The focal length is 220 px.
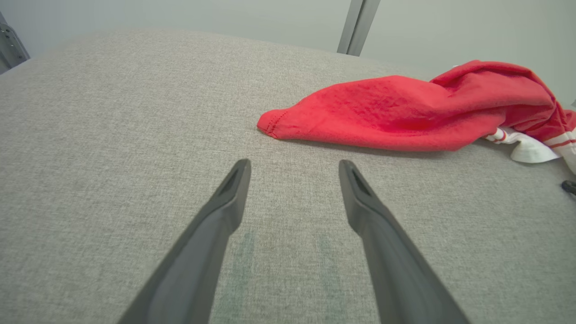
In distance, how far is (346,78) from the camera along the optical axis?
0.30 meters

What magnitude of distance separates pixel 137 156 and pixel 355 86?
0.19 m

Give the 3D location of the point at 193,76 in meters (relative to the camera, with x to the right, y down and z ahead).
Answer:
(-0.106, -0.088, 0.244)

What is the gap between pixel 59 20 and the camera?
0.57 m

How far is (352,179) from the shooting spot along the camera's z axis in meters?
0.09

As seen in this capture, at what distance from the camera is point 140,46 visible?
28.6 centimetres

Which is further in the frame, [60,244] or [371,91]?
[371,91]

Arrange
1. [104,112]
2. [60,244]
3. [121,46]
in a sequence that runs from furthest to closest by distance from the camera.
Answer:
[121,46] > [104,112] > [60,244]

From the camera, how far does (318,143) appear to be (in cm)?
19.7

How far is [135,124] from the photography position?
18.3 centimetres

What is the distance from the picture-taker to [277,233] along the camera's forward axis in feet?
0.46

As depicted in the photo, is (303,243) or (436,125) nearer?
(303,243)

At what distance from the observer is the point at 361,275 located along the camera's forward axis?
0.436 feet

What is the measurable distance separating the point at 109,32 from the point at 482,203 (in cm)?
50.7

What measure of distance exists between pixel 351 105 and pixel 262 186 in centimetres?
10.9

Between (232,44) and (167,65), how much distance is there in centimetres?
11.5

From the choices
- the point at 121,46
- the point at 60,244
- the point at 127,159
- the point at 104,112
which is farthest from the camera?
the point at 121,46

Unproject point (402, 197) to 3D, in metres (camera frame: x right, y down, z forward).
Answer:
(0.091, 0.034, 0.172)

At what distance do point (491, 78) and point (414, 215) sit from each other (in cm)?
17.8

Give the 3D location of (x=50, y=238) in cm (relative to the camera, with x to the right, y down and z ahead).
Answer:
(-13.8, 4.8, 11.9)

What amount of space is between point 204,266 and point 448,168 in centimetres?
22.2

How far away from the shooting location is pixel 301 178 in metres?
0.17

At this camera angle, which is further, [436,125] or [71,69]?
[71,69]
